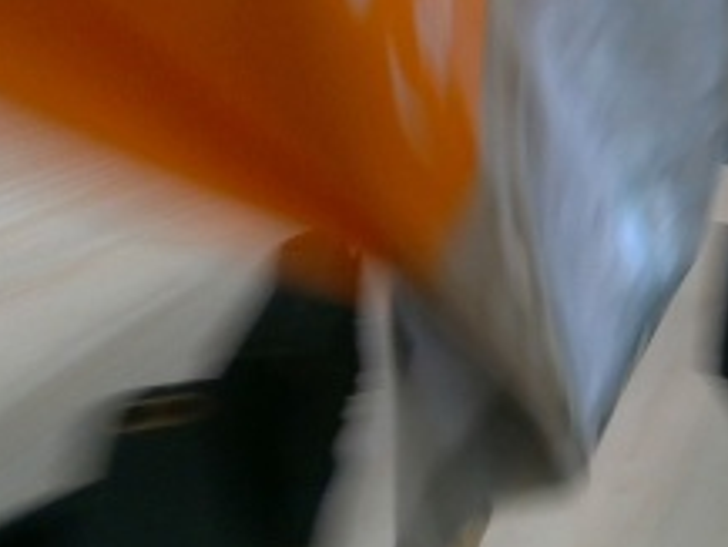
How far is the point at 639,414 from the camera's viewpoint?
24.3 cm

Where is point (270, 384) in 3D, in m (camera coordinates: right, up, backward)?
(-0.009, -0.011, -0.074)

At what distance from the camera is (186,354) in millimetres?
240

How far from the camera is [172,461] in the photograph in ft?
0.211

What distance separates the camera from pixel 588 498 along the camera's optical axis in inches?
8.50

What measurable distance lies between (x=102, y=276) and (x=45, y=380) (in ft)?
0.147

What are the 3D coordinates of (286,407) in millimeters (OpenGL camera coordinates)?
(-7, -13, -75)

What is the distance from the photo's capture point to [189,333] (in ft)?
0.807

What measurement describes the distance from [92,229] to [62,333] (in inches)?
1.98

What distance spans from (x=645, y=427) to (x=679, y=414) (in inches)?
0.65

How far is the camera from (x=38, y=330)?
23.9 cm

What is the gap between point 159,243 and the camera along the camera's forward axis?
0.275 meters

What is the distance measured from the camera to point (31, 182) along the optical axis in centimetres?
29.1

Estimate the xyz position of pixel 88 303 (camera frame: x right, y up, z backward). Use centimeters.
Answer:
(-8.6, -0.9, -25.0)

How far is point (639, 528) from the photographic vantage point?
0.688 feet
